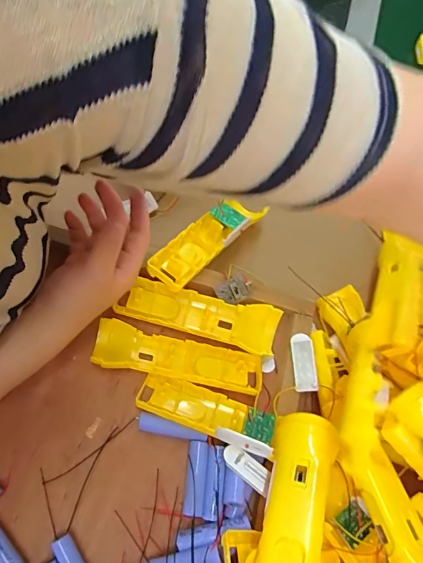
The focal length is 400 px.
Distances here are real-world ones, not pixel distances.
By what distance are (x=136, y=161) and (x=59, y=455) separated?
0.882ft

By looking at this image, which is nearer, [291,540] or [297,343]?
[291,540]

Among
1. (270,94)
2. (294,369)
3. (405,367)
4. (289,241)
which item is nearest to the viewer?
(270,94)

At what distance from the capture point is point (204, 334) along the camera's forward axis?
39.8 cm

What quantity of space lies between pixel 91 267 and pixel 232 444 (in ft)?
0.642

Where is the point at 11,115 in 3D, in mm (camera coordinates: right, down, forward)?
(-79, -63, 160)

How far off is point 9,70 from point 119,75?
0.134 ft

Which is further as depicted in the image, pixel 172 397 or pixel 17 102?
pixel 172 397

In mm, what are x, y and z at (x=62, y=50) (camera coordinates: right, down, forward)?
(-55, -80, 154)

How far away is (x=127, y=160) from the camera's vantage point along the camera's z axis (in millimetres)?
217

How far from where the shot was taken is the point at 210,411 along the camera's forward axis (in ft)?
1.217

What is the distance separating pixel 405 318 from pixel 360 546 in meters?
0.199

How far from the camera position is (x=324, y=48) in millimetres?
234

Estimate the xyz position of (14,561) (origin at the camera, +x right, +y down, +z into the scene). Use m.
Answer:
(-0.162, 0.232, 0.277)

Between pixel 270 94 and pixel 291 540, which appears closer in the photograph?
pixel 270 94

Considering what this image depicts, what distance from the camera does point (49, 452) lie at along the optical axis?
0.334 m

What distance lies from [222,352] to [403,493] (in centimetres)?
19.2

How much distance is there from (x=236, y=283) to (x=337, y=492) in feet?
0.713

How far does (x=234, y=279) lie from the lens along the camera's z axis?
431mm

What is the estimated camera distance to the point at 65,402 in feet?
1.172

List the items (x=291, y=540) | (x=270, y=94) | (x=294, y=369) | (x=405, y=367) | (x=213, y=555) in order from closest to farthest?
(x=270, y=94), (x=291, y=540), (x=213, y=555), (x=405, y=367), (x=294, y=369)

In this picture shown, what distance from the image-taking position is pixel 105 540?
1.023ft

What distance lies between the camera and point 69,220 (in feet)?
1.270
